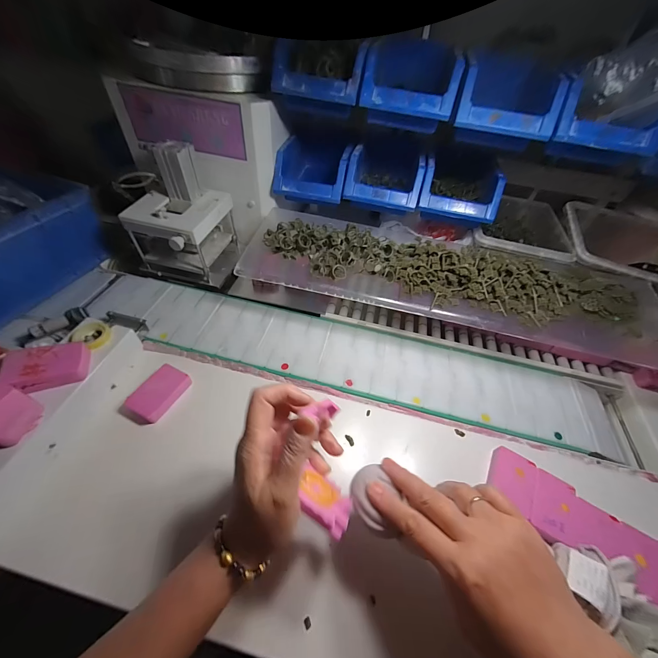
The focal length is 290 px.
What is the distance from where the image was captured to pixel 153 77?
1.465 ft

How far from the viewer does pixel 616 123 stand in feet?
1.186

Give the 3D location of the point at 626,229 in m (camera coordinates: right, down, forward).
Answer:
(0.560, -0.187, 0.543)

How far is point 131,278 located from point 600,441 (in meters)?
0.776

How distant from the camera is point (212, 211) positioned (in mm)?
481

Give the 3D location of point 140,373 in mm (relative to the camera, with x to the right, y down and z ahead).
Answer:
(-272, 64, 416)

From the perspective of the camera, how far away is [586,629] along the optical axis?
17.9 cm

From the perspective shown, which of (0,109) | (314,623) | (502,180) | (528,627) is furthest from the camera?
(0,109)

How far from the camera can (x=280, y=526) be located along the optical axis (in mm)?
199

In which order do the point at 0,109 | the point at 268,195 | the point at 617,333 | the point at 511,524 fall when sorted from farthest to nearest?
the point at 0,109, the point at 268,195, the point at 617,333, the point at 511,524

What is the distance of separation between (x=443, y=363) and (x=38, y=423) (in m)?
0.507

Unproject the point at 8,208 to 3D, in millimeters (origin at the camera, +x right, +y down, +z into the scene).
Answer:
(-461, -173, 416)

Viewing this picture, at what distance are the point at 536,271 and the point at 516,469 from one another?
0.258 metres

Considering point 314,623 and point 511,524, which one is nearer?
point 511,524

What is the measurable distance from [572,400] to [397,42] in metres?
0.609

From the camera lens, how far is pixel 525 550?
0.660 ft

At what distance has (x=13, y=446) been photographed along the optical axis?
0.951ft

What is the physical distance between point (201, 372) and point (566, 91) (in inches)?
23.58

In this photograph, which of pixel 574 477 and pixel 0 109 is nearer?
pixel 574 477

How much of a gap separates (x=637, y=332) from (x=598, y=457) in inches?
6.96

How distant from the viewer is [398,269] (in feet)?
1.356

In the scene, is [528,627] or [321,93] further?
[321,93]

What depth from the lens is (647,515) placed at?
363mm
